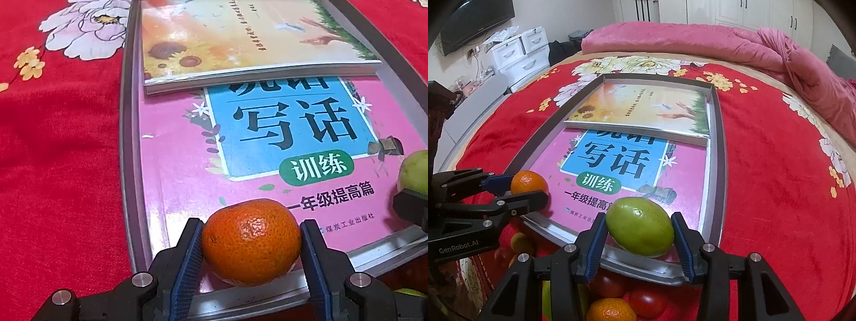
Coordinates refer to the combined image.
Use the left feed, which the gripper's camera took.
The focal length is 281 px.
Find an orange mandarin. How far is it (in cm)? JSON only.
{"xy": [252, 241], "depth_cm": 9.8}
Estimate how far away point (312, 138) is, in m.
0.18
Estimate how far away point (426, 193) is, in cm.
13.7
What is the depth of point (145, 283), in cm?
7.3
